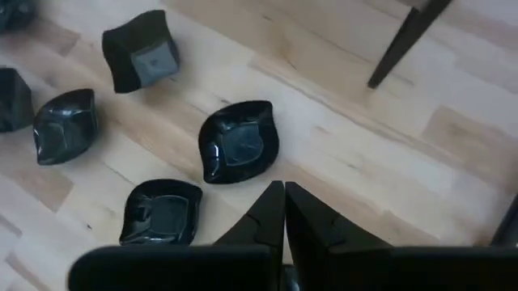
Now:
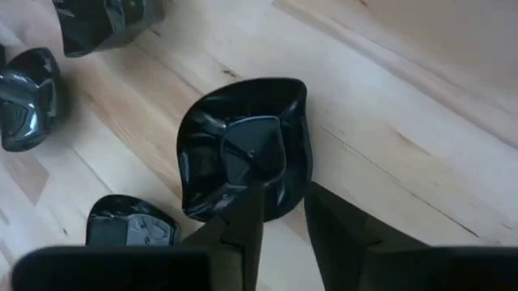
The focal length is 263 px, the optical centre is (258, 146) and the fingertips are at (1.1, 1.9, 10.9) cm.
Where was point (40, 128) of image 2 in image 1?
[83, 144]
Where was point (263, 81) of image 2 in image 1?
[249, 102]
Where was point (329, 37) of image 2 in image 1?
[279, 82]
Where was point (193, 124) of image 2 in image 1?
[211, 128]
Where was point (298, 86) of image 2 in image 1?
[268, 104]
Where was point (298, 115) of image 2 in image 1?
[271, 117]
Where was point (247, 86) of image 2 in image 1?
[240, 105]
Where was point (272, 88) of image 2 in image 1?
[254, 106]
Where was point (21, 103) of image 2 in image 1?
[65, 128]
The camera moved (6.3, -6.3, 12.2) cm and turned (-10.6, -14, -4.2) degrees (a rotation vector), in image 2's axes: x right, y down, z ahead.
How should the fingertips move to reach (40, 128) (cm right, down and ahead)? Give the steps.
Same point in image 1: (83, 144)
Lens distortion: small
Corrected for the turn = (83, 144) rotated by (10.6, 14, 4.2) degrees = (164, 88)
Shift in x = 164 - 40 = 124 px
Pixels from centre = 164 - 258 = -94 px
Depth = (focal length · move right - pixels from centre · move ahead) / shift = (263 · 6.3 - (-94) · 12.2) / 124 = (1656.9 - (-1146.8)) / 124 = 2803.7 / 124 = 22.6 cm
Right of the camera ≈ -19.0 cm
Down from the camera ≈ -1.6 cm
Offset = (right, down, depth) - fingertips = (-19.0, -1.6, 22.6) - (1.1, 1.9, 10.9) = (-20.1, -3.5, 11.7) cm
Is that point where the fingertips would close? no
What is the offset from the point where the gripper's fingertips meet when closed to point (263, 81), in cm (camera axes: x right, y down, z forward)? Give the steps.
Same point in image 1: (249, 102)
Lens distortion: small
Corrected for the turn = (249, 102) rotated by (10.6, 14, 4.2) degrees = (321, 50)
Shift in x = 321 - 263 = 58 px
Pixels from centre = 321 - 258 = 63 px
Depth = (focal length · move right - pixels from centre · move ahead) / shift = (263 · 6.3 - 63 · 12.2) / 58 = (1656.9 - 768.6) / 58 = 888.3 / 58 = 15.3 cm
Right of the camera = (x - centre x) · depth / focal length = (263 - 258) · 15.3 / 263 = 0.3 cm
Down from the camera = (y - centre y) · depth / focal length = (81 - 146) · 15.3 / 263 = -3.8 cm
Offset = (right, down, depth) - fingertips = (0.3, -3.8, 15.3) - (1.1, 1.9, 10.9) = (-0.8, -5.7, 4.4) cm
Is that point where the fingertips would close? no
